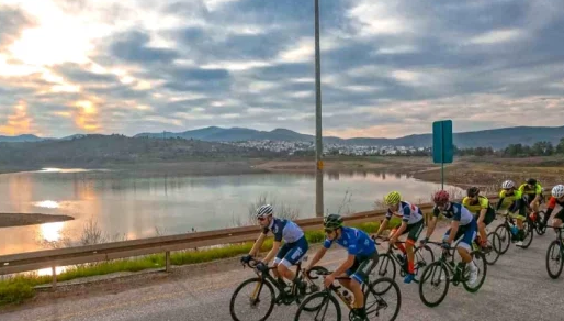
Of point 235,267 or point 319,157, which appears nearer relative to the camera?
point 235,267

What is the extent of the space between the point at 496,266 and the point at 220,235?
6448 mm

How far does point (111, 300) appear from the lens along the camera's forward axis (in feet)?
23.8

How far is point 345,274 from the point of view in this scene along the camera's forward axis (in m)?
5.90

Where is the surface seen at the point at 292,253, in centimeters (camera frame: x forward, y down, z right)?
(641, 140, 15)

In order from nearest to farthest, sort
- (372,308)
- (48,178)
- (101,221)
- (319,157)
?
(372,308) < (319,157) < (101,221) < (48,178)

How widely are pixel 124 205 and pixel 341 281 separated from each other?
35031 mm

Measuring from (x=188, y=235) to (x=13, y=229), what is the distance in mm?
23444

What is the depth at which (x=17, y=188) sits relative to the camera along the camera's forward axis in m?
57.6

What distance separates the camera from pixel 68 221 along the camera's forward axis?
1166 inches

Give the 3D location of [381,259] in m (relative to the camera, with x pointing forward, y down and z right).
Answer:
(9.11, 2.11, 2.09)

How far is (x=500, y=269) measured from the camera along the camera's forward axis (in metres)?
9.67

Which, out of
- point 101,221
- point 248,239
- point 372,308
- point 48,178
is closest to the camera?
point 372,308

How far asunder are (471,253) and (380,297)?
2608 mm

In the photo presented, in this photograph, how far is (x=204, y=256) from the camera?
10.6 metres

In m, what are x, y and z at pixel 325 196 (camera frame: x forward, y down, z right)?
(40.32, 3.40, 4.01)

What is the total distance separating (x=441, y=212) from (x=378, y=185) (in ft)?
157

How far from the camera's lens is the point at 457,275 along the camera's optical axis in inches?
306

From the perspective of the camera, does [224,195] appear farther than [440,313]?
Yes

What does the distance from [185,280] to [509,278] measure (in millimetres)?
6619

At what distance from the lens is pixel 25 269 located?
749cm

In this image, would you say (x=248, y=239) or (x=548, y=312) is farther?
(x=248, y=239)

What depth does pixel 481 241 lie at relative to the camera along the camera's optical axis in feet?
29.4
